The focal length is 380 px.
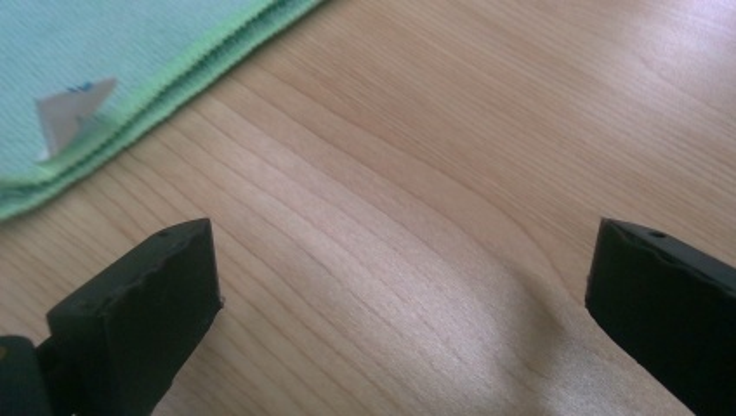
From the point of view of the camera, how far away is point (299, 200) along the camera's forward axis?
0.402ft

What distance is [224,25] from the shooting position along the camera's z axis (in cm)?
14.2

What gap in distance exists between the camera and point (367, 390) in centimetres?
10.0

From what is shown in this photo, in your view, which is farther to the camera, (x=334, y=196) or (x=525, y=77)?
(x=525, y=77)

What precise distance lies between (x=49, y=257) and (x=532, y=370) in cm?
14.4

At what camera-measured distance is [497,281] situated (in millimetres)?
113

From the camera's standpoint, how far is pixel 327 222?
12.0 centimetres

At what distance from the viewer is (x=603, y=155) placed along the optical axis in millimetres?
133

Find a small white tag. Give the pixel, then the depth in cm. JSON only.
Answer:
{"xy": [72, 118], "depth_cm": 10.9}

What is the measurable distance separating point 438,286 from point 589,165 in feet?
0.23

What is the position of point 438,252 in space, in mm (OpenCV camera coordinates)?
(22, 14, 116)

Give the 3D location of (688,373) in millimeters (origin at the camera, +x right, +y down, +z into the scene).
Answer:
(55, 29, 64)

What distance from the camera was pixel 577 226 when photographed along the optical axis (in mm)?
121

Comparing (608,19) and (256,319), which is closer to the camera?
(256,319)

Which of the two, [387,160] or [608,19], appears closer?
[387,160]

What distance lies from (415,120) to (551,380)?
0.09m

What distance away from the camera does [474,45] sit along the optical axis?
156mm

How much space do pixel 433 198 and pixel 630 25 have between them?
0.417 ft
